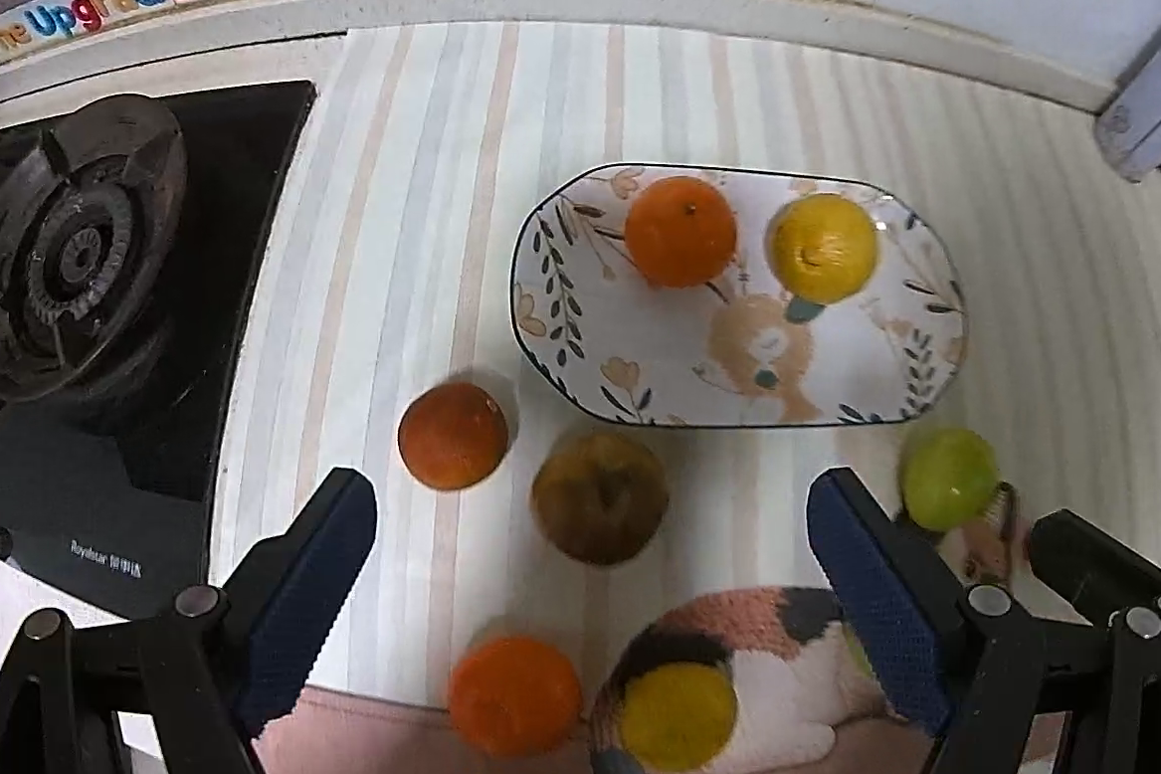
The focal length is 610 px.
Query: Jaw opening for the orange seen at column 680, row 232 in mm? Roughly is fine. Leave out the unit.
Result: 61
